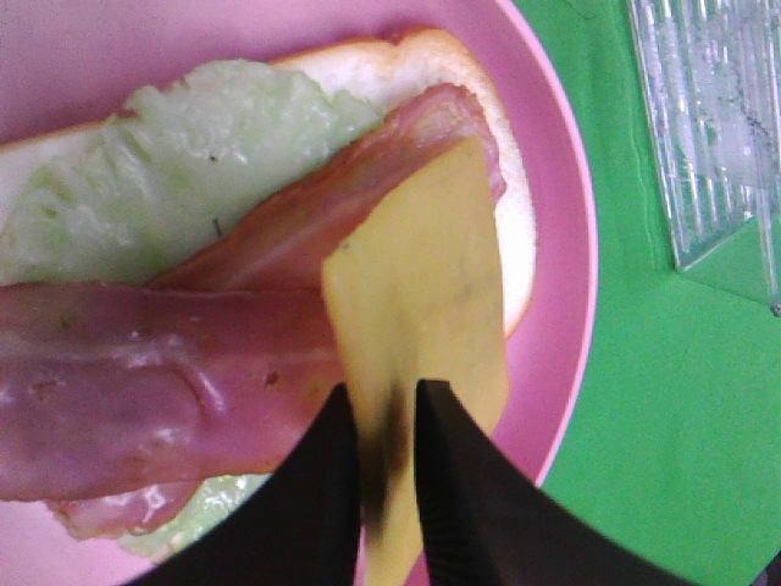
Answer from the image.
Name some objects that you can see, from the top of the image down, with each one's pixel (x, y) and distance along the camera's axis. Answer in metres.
1. pink plate: [64, 62], 0.131 m
2. clear plastic container: [709, 68], 0.217 m
3. white bread slice: [385, 73], 0.150 m
4. bacon slice: [286, 239], 0.135 m
5. bacon slice: [105, 388], 0.122 m

